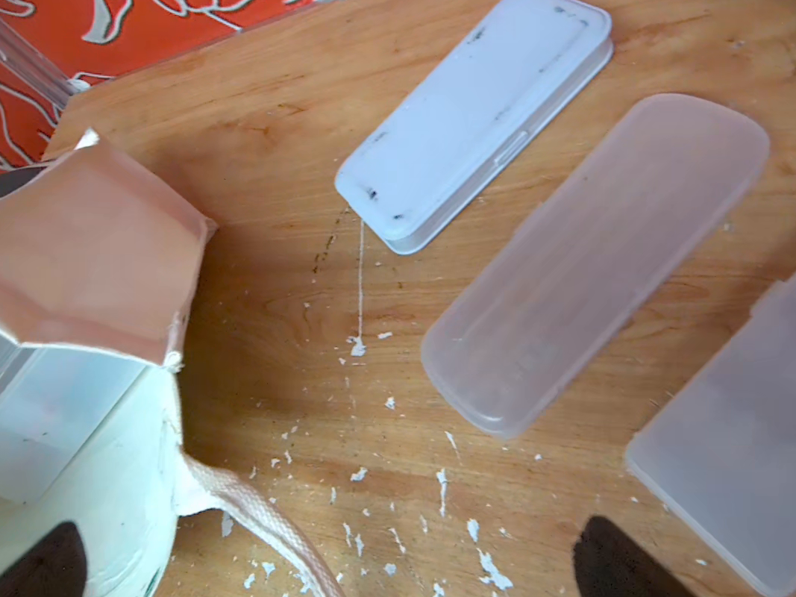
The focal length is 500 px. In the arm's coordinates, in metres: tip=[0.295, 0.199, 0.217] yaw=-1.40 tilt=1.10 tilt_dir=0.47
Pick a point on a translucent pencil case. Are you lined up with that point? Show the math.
Translucent pencil case: pixel (42, 413)
Spot straight below the gripper: (540, 577)
Error right in the image ≈ -0.330 m
Error up in the image ≈ 0.101 m
Image right, in the arm's axes = (cos(yaw), sin(yaw)) = (cos(-1.40), sin(-1.40)) = (0.170, -0.985)
Image up, in the arm's axes = (-sin(yaw), cos(yaw)) = (0.985, 0.170)
Move = error right * image right + error up * image up = -0.330 * (0.170, -0.985) + 0.101 * (0.985, 0.170) = (0.043, 0.342) m
Goal = tip + move = (0.295, 0.199) + (0.043, 0.342) = (0.338, 0.541) m
Distance to move = sqrt(0.043^2 + 0.342^2) = 0.345 m
Lined up (within 0.02 m)? 0.345 >= 0.02, so no
